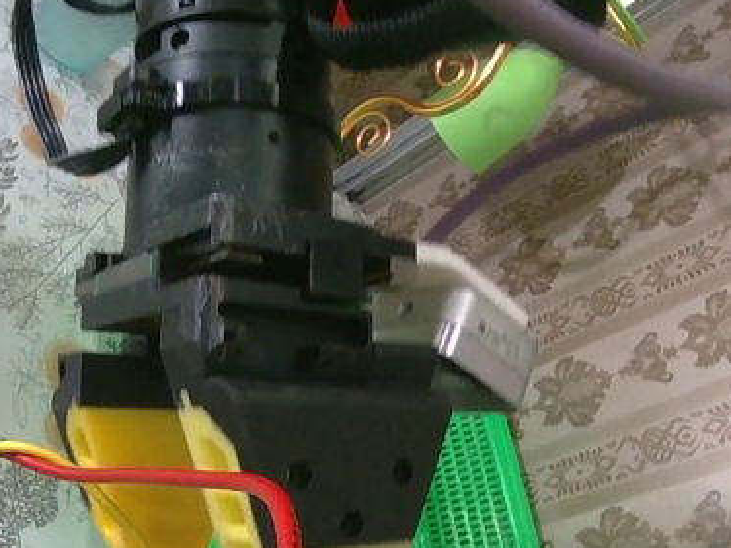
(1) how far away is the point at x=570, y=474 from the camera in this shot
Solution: 657 mm
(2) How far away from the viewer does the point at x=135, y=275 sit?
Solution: 170 mm
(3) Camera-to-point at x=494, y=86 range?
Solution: 648 mm
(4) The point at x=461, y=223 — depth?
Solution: 848 mm
